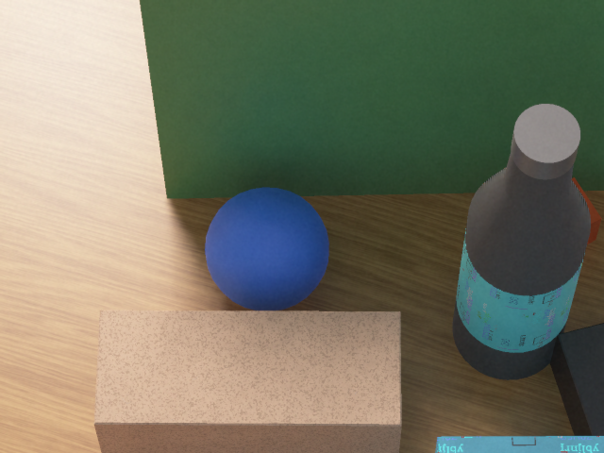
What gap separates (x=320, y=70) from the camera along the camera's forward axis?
44.14 inches

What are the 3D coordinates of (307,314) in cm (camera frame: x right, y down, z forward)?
(0.3, 4.5, 115.1)

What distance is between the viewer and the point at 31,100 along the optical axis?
1279 mm

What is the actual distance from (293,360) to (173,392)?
0.207 feet

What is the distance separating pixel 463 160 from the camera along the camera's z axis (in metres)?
1.216

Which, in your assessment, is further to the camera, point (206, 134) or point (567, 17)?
point (206, 134)

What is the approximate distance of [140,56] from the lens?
4.234 ft

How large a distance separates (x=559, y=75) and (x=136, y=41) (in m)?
0.281

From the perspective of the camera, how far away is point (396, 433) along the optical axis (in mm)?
1136

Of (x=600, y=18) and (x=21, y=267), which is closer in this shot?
(x=600, y=18)

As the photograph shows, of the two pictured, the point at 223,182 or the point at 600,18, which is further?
the point at 223,182

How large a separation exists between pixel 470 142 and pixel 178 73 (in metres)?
0.172

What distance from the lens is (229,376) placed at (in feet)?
3.730

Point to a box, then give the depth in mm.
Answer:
(248,381), 1135 mm

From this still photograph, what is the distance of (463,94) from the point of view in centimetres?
114.7

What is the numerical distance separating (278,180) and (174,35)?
169 mm

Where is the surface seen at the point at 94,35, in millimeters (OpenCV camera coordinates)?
(-120, -111, 1297)

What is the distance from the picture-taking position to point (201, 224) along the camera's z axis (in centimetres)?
124.5
